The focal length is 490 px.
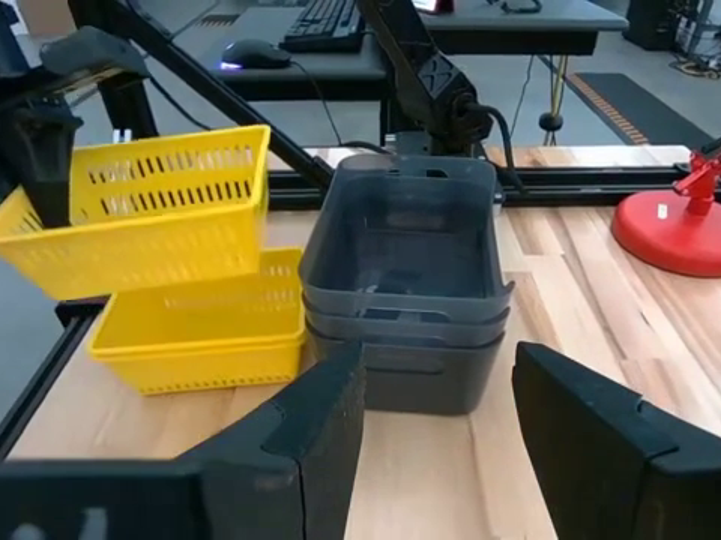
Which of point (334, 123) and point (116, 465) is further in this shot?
point (334, 123)

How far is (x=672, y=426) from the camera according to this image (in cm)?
6.3

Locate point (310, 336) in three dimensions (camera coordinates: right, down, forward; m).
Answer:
(-0.033, 0.045, 0.333)

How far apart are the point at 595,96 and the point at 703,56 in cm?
137.2

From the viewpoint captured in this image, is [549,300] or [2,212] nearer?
[2,212]

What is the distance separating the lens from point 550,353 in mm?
95

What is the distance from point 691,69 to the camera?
365.1cm

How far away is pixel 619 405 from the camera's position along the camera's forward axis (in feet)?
0.230

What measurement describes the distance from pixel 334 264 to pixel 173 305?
16.4 centimetres

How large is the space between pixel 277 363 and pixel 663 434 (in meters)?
0.342

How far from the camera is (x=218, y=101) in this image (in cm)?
54.8

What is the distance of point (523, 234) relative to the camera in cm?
55.8

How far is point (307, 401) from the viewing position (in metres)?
0.074

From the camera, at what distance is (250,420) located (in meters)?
0.068

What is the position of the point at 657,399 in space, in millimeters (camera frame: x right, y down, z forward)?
(237, 104, 368)

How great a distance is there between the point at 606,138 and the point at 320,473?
3.068m

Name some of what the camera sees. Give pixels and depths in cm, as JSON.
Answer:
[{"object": "yellow basket", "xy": [132, 203], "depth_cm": 38.1}]

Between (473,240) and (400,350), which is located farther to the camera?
(473,240)
